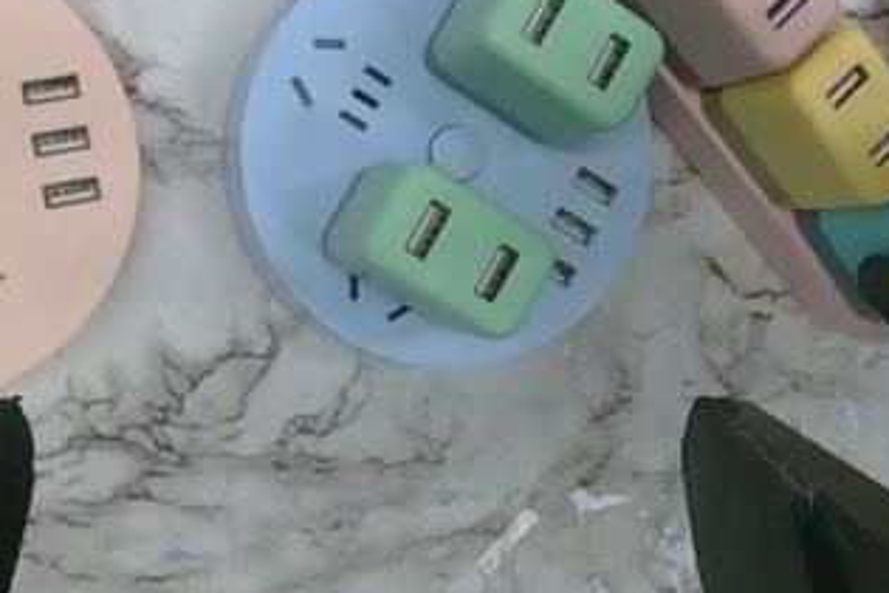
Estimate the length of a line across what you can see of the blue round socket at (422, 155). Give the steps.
True span ≈ 10.6 cm
Endpoints: (296, 5), (568, 329)
Apparent span = √((568 - 296)² + (329 - 5)²) = 423 px
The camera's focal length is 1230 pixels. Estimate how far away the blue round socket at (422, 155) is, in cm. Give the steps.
Distance from the camera = focal length · true span / apparent span = 1230 · 10.6 / 423 = 30.8 cm
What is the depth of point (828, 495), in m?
0.107
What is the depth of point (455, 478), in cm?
34.0
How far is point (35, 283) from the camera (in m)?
0.280
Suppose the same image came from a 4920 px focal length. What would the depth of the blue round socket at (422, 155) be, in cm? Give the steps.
Distance from the camera = focal length · true span / apparent span = 4920 · 10.6 / 423 = 123.3 cm
